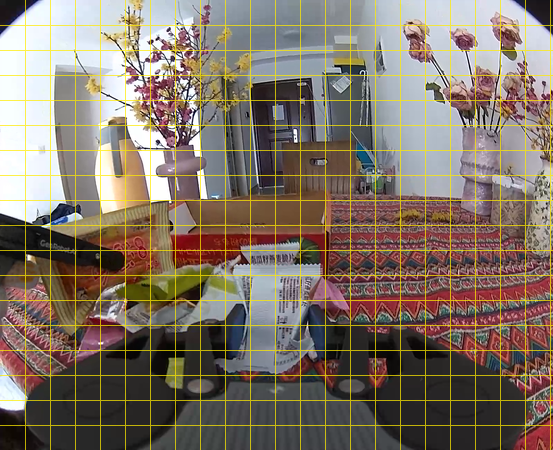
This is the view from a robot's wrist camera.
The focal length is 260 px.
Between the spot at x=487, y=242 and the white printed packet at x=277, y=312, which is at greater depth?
the spot at x=487, y=242
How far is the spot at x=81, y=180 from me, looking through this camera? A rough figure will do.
3170 millimetres
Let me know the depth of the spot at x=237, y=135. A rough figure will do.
3789 millimetres
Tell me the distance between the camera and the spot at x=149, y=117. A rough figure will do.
521 millimetres
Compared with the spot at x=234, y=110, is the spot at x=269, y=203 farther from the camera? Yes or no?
no
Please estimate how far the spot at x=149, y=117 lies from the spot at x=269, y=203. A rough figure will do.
381 millimetres
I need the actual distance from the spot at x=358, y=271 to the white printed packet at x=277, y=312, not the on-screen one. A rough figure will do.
236 millimetres
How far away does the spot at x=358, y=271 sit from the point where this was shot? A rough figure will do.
345 millimetres
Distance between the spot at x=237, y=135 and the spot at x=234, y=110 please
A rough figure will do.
474 millimetres
